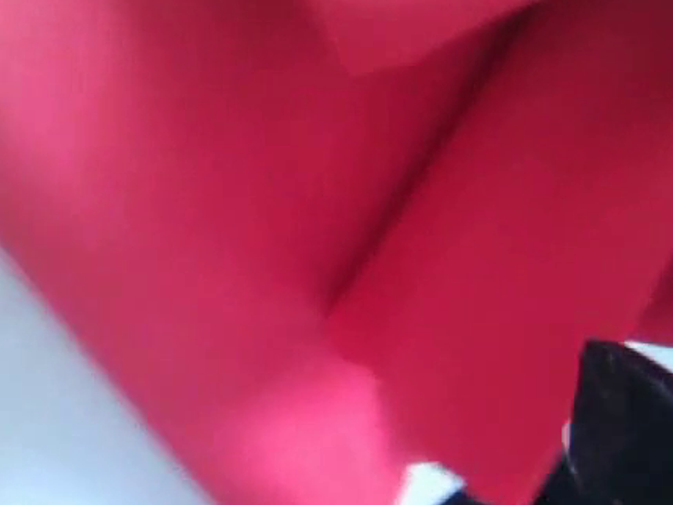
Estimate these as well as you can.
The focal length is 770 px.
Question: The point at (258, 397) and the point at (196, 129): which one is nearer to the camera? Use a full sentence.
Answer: Between the point at (196, 129) and the point at (258, 397), the nearer to the camera turns out to be the point at (196, 129).

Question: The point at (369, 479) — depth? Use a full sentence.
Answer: The estimated depth of the point at (369, 479) from the camera is 0.254 m.

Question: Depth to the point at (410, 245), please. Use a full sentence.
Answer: The distance between the lens and the point at (410, 245) is 0.200 m.

